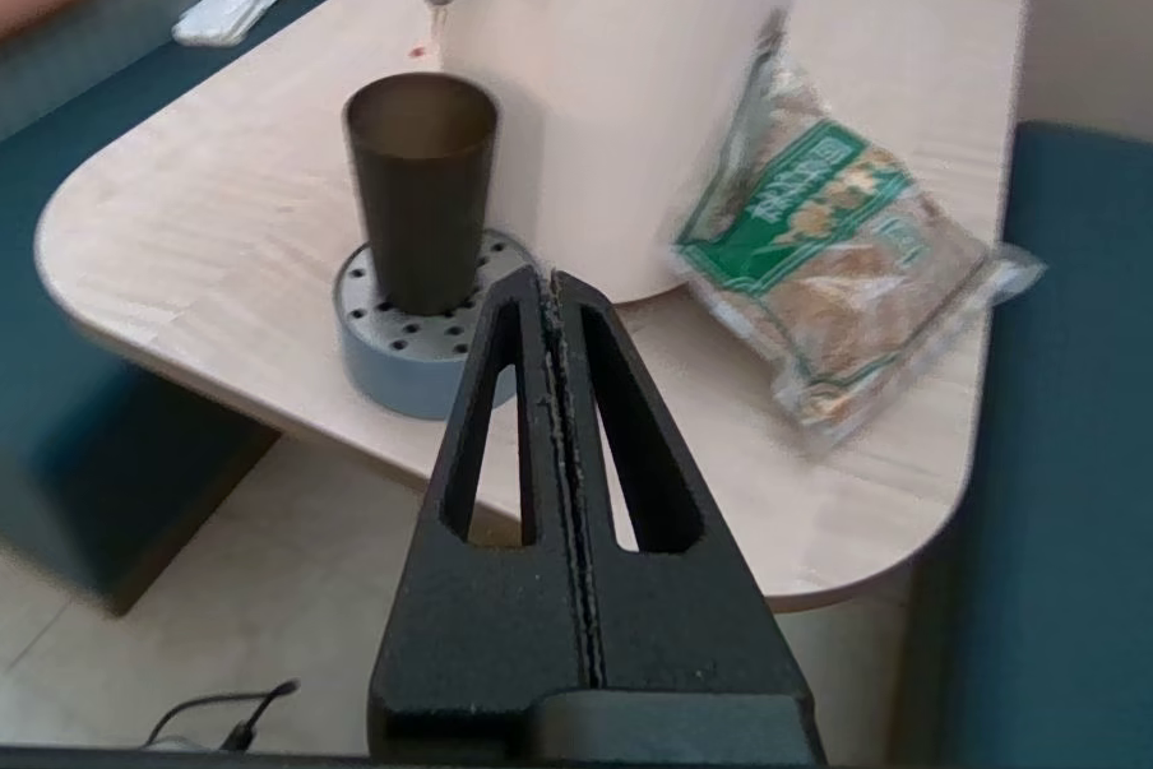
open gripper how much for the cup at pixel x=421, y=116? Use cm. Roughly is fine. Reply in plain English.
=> roughly 6 centimeters
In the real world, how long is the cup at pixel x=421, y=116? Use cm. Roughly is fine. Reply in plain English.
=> 13 centimeters.
